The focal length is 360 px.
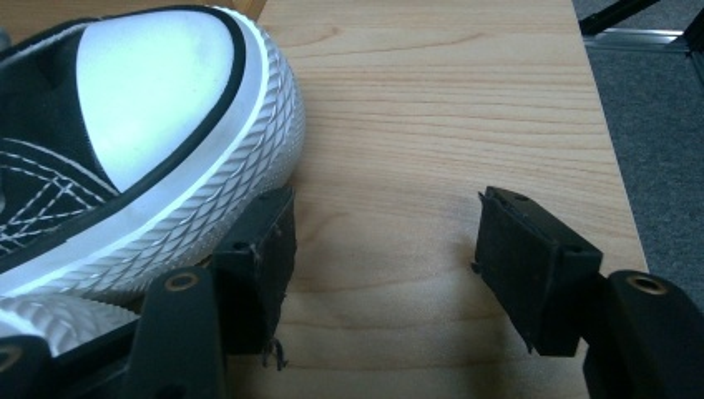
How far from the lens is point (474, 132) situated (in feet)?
0.435

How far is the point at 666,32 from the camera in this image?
0.951 metres

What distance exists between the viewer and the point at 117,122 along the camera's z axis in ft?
0.270

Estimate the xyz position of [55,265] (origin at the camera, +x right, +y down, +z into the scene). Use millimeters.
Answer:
(-66, 15, 80)

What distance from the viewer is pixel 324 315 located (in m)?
0.102

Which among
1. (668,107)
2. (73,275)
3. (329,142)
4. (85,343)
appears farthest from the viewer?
(668,107)

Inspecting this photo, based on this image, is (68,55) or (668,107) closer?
(68,55)

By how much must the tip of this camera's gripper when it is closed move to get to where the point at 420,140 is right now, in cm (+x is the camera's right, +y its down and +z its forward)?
(1.7, -2.8, 2.0)

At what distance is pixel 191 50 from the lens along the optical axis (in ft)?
0.293

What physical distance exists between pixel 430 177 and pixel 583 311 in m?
0.065

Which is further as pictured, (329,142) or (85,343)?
(329,142)

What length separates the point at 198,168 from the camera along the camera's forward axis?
0.085 m

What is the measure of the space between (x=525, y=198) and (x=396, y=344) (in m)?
0.050

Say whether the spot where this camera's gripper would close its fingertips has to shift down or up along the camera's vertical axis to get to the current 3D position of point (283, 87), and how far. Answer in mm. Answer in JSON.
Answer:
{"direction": "up", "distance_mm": 37}

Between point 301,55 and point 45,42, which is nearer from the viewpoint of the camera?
point 45,42

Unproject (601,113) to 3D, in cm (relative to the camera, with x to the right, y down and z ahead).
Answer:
(9.3, -3.2, 13.4)

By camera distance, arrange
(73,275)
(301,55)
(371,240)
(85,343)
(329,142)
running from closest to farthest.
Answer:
(85,343) → (73,275) → (371,240) → (329,142) → (301,55)

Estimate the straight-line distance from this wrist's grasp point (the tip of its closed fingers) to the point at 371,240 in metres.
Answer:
0.007

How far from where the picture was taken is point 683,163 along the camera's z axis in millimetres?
791

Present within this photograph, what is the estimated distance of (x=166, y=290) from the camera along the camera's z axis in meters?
0.060

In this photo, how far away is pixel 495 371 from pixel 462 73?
112mm

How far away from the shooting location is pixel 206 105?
85mm

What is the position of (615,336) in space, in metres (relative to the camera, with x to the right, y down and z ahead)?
(0.042, 0.022, 0.058)

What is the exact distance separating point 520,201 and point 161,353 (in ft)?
0.251

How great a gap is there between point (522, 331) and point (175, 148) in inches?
3.39

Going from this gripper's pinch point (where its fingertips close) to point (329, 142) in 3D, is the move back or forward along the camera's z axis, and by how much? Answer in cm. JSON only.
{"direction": "forward", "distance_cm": 2.2}
